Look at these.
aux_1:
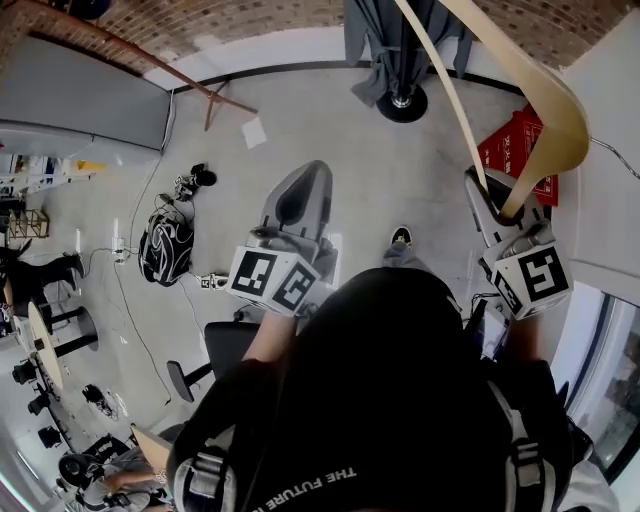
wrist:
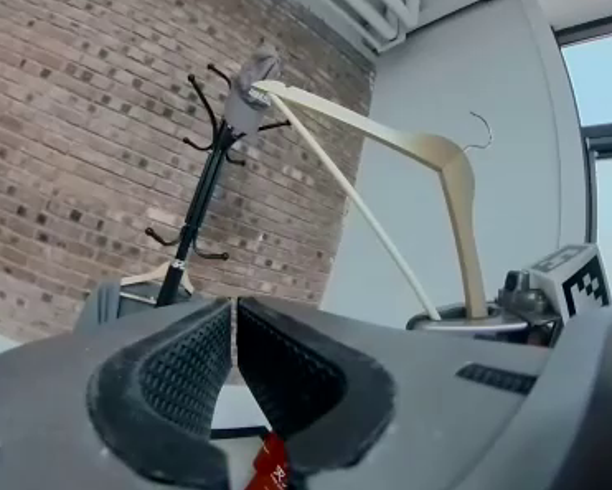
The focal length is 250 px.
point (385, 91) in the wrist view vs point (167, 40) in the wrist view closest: Point (167, 40) in the wrist view.
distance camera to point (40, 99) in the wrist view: 0.459 metres.
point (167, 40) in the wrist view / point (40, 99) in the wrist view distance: 0.600 metres.
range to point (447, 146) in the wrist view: 0.269 metres.
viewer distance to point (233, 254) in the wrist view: 1.126 metres.
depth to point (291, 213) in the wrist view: 1.290 metres.
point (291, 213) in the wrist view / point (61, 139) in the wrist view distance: 1.097 metres.
